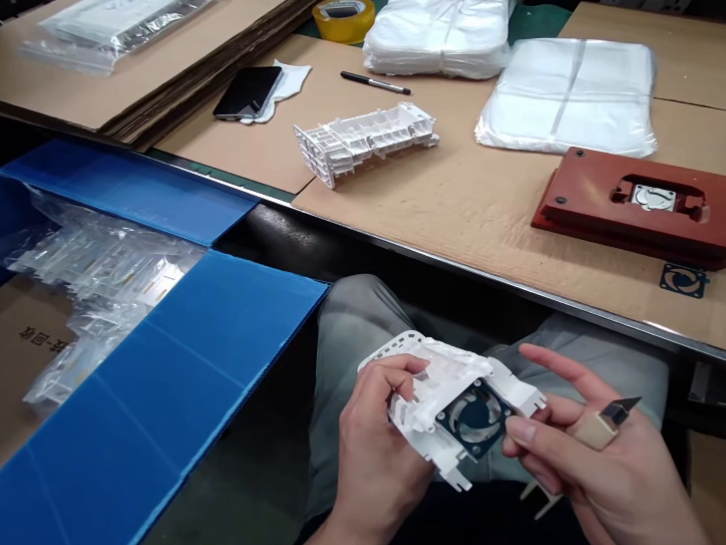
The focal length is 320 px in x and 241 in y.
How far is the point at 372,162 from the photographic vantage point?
429 mm

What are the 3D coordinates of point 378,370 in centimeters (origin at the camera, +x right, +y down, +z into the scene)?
(1.3, 9.3, 24.8)

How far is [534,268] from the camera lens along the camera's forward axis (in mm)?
335

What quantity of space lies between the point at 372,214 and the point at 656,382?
45.2 centimetres

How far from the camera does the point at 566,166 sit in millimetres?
312

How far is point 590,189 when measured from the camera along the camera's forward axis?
0.292 metres

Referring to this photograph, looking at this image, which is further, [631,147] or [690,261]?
[631,147]

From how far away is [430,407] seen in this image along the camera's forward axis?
200 millimetres

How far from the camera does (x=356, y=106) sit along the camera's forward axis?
475 millimetres

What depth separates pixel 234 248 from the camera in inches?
48.98

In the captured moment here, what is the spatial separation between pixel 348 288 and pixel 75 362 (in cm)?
41.6

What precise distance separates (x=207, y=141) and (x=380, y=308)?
432 millimetres

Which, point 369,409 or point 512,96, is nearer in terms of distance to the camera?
point 369,409

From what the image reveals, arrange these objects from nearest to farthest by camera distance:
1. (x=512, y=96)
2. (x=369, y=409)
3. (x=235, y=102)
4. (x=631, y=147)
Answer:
(x=369, y=409)
(x=631, y=147)
(x=512, y=96)
(x=235, y=102)

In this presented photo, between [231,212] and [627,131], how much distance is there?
1.895ft

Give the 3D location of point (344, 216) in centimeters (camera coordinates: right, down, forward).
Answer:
(-2.3, -9.4, 41.0)

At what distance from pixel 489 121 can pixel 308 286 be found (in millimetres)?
377

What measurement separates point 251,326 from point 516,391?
25.1cm

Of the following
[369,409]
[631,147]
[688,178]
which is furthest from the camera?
[631,147]

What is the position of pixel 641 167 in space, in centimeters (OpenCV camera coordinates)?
(30.3, -15.1, 29.2)

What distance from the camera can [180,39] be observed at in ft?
1.693

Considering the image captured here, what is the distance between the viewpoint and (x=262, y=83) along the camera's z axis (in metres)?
0.513
